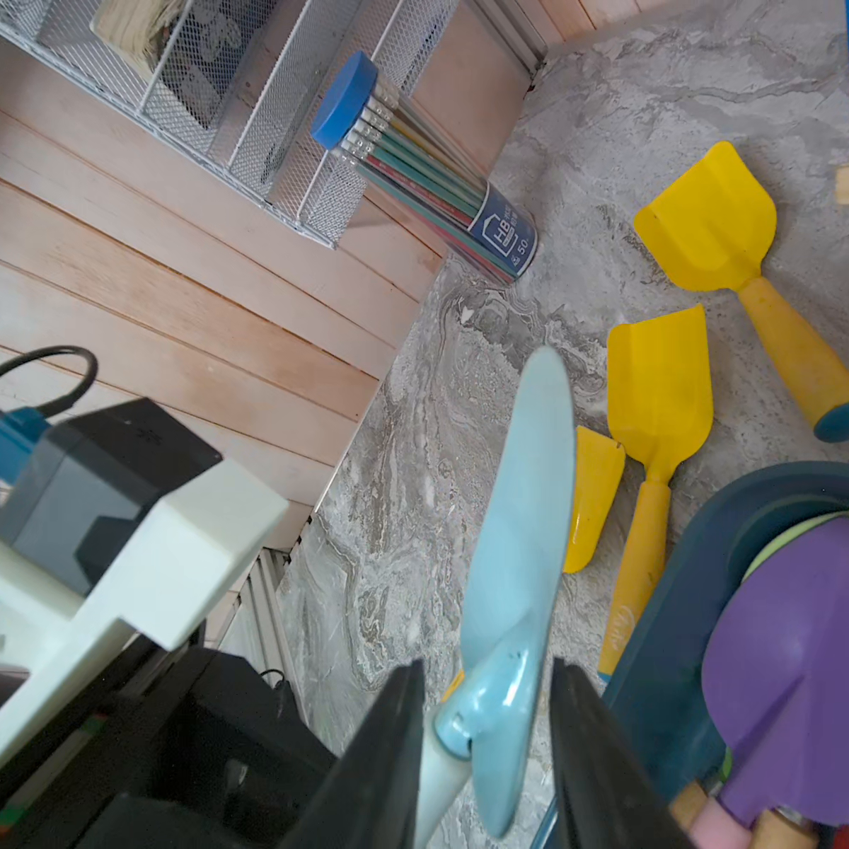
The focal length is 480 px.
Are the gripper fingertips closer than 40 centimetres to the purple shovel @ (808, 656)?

Yes.

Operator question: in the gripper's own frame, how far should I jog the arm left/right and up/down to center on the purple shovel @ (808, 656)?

Right 12.4 centimetres, down 7.3 centimetres.

